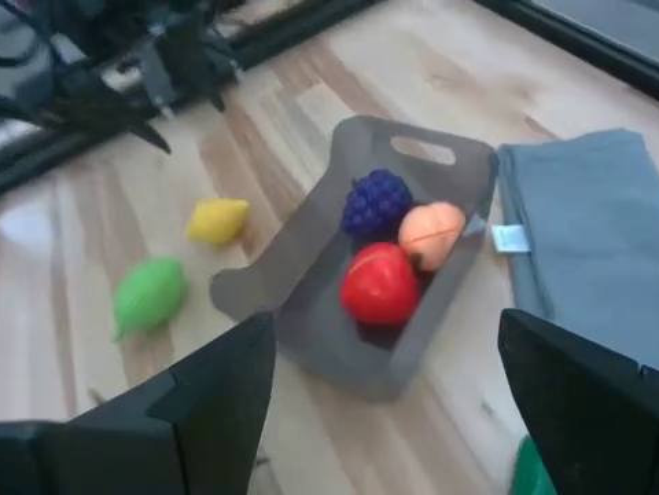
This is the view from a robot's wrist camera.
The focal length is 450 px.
pixel (354,400) observed depth - 31.5 cm.
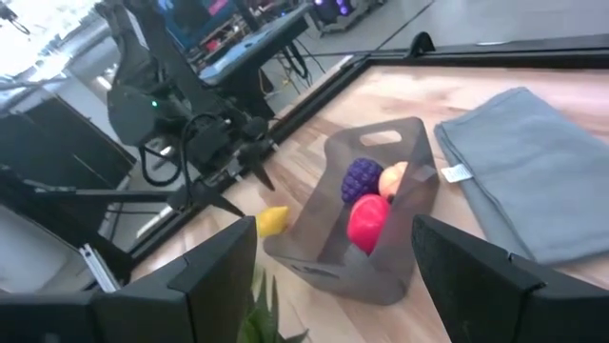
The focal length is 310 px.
pixel (277,101) observed depth - 356.2 cm.
